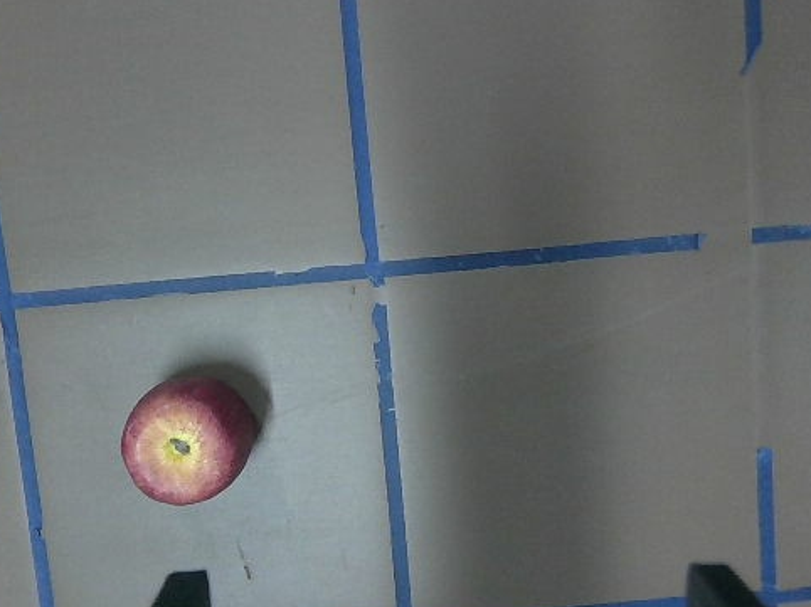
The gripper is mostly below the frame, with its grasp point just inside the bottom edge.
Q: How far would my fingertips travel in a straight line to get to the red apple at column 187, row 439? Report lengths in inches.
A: 12.4
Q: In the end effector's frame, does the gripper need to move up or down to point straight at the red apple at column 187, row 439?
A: down
